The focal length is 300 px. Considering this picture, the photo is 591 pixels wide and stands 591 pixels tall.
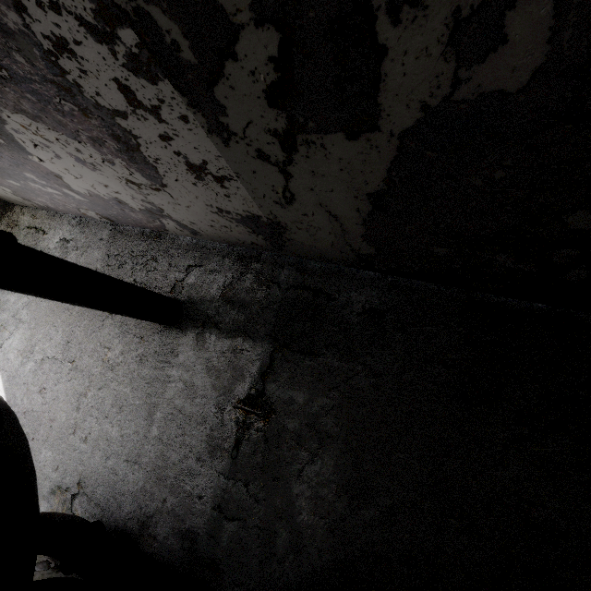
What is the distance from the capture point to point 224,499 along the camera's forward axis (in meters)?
5.18

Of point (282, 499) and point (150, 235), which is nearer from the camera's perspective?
point (282, 499)

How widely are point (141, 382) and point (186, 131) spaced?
5160 mm

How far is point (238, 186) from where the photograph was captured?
12.3ft

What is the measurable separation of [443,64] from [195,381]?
5.87m

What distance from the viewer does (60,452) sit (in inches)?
245

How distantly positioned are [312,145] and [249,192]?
4.62 feet

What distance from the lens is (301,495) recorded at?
16.0ft

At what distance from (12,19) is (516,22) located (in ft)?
11.0

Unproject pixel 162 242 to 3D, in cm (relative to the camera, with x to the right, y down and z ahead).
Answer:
(-312, -124, 690)

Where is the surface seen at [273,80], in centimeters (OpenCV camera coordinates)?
(-15, -151, 207)

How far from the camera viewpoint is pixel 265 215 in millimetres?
4371

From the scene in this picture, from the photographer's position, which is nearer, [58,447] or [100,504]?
[100,504]

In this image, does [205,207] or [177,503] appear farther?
[177,503]

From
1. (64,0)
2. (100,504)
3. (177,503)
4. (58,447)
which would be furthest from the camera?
(58,447)

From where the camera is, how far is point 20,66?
2688 millimetres

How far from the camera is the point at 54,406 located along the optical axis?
21.5ft

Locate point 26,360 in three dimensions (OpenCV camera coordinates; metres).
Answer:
(-6.44, 1.56, 7.07)

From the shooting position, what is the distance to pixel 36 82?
2.85 meters

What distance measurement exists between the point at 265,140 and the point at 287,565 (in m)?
6.05

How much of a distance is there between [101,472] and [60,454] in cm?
113

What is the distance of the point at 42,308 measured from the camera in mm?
7332

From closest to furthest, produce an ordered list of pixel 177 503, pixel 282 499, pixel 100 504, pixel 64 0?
1. pixel 64 0
2. pixel 282 499
3. pixel 177 503
4. pixel 100 504
